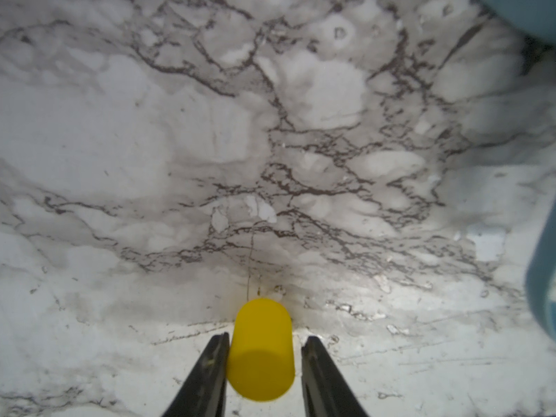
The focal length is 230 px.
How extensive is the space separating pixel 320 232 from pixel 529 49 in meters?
0.085

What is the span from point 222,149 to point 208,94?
0.018 metres

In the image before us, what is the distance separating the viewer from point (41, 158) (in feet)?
0.285

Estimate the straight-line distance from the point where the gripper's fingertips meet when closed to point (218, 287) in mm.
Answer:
28

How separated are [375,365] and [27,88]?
0.586ft

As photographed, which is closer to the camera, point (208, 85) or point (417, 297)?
point (208, 85)

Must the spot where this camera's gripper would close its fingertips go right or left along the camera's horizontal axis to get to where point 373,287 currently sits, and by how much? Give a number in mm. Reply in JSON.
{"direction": "right", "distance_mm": 46}

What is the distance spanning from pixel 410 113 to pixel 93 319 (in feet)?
0.517

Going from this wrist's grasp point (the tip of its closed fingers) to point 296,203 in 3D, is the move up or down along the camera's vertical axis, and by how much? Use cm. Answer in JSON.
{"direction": "up", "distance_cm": 5.4}

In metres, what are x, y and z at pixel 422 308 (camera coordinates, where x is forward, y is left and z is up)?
(0.103, -0.061, -0.040)

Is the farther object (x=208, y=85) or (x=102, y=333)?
(x=102, y=333)

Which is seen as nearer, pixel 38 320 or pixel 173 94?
pixel 173 94

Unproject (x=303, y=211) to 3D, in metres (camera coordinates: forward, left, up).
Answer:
(0.093, -0.010, -0.001)

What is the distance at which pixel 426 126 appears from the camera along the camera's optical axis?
86 mm

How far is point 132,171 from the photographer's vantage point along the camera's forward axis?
8.9 centimetres

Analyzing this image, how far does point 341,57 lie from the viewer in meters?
0.080

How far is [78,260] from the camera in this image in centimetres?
9.8

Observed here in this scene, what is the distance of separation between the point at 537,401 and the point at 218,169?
6.91 inches

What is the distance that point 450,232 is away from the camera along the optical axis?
95 mm

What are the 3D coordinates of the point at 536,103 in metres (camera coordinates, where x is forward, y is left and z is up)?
(0.084, -0.085, 0.033)

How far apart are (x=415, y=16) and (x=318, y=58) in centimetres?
3.1

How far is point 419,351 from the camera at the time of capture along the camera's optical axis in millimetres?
109

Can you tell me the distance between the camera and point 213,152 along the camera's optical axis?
0.087 metres

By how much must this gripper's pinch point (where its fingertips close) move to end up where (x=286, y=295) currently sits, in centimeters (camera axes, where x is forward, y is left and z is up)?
(0.7, -1.0, 1.7)

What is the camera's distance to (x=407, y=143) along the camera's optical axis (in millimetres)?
87
